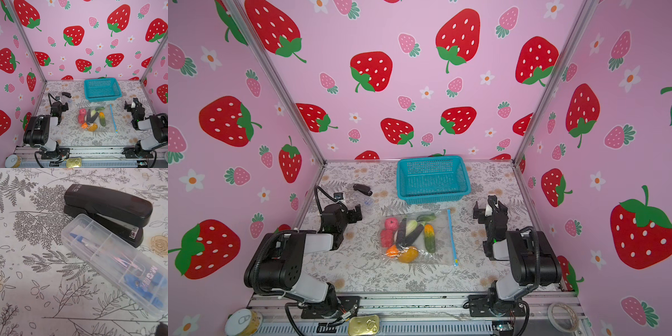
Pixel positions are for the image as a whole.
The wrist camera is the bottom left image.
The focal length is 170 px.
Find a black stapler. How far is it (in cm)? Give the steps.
Location: (107, 205)
Edges: (67, 189), (145, 226)
Span in pixels = √((145 − 67)² + (226 − 189)²) = 86 px
Physical span ≈ 9.9 cm
Depth = focal length × physical span / span in pixels = 170 × 9.9 / 86 = 19.6 cm
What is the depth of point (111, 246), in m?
0.180
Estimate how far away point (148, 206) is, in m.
0.175
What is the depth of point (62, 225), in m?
0.218
